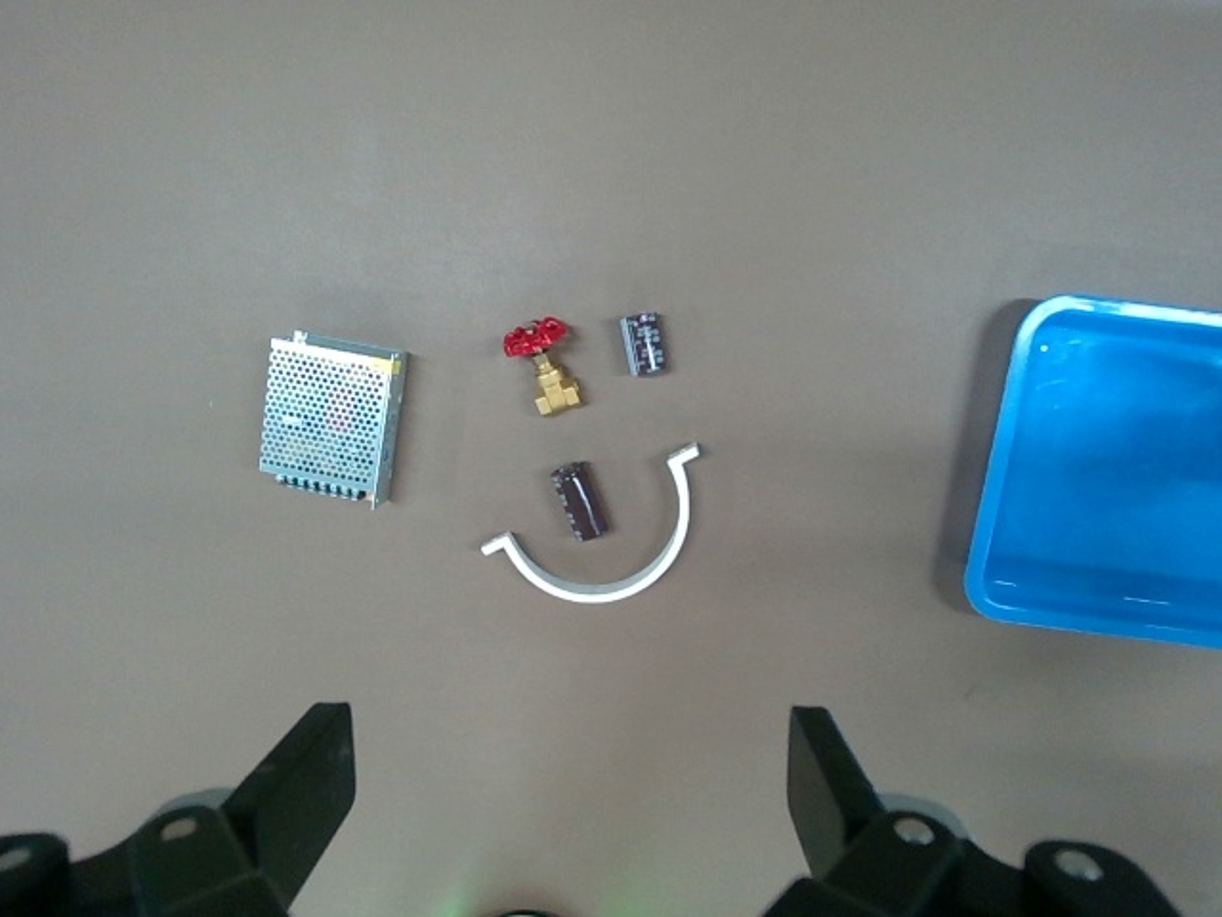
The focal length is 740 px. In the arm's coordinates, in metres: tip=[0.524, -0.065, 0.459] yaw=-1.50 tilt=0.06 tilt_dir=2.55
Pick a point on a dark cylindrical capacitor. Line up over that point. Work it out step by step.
Dark cylindrical capacitor: at (579, 497)
Where the gripper would land: (626, 465)
Error right in the image ≈ -0.039 m
Error up in the image ≈ -0.023 m
Image right, in the arm's axes = (cos(yaw), sin(yaw)) = (cos(-1.50), sin(-1.50)) = (0.071, -0.997)
Image up, in the arm's axes = (-sin(yaw), cos(yaw)) = (0.997, 0.071)
Move = error right * image right + error up * image up = -0.039 * (0.071, -0.997) + (-0.023) * (0.997, 0.071) = (-0.026, 0.037) m
Target = tip + move = (0.524, -0.065) + (-0.026, 0.037) = (0.498, -0.028) m
Distance to move = sqrt((-0.026)^2 + 0.037^2) = 0.045 m
Already lined up (within 0.02 m)? 0.045 >= 0.02, so no
